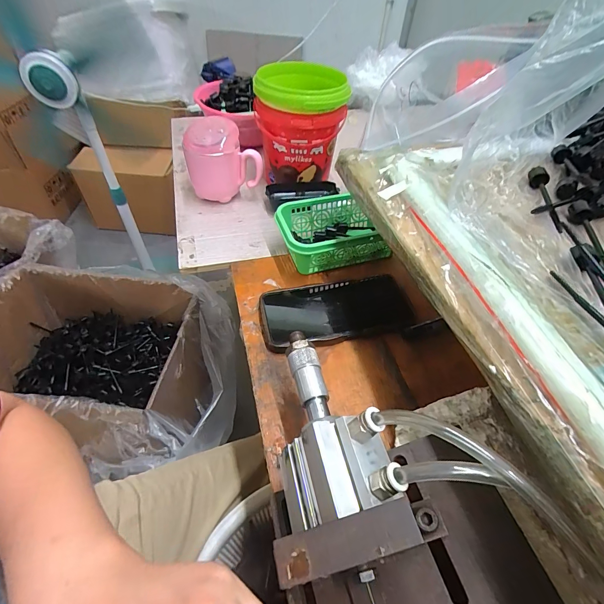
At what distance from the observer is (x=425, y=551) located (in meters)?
0.202

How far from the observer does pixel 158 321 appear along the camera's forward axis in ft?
2.801

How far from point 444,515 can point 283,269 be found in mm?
297

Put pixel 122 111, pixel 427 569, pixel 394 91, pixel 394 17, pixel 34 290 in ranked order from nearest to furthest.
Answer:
pixel 427 569
pixel 394 91
pixel 34 290
pixel 122 111
pixel 394 17

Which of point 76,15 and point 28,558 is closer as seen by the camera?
point 28,558

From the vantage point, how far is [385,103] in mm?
470

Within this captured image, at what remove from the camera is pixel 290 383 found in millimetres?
320

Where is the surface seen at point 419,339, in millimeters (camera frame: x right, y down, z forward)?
(125, 41, 355)

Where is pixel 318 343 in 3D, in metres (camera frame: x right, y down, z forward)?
(0.017, 0.044, 0.348)

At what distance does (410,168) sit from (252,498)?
41.3 centimetres

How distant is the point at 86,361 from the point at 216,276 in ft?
2.229

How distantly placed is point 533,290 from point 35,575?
0.321m

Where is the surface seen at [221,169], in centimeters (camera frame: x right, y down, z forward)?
(-11.4, -18.8, 47.1)

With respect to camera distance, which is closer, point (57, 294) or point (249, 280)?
point (249, 280)

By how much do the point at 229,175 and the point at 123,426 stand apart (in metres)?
0.460

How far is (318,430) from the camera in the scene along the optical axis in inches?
7.82

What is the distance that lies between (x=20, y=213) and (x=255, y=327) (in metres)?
0.964

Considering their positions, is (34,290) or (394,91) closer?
(394,91)

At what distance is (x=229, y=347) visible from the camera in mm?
648

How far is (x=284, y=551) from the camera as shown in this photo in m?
0.162

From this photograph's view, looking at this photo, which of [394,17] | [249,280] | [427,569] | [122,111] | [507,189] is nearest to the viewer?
[427,569]

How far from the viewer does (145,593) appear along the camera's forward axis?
14.7cm

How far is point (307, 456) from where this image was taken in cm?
20.2
